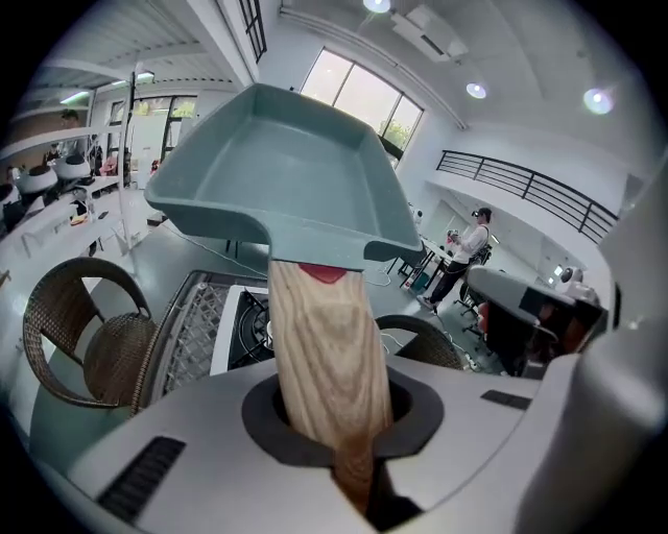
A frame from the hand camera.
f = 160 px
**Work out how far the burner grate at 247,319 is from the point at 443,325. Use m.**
2.6 metres

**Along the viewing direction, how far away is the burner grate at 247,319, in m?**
0.3 metres

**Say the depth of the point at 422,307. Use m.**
2.3 metres

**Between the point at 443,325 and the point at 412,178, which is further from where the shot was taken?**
the point at 412,178

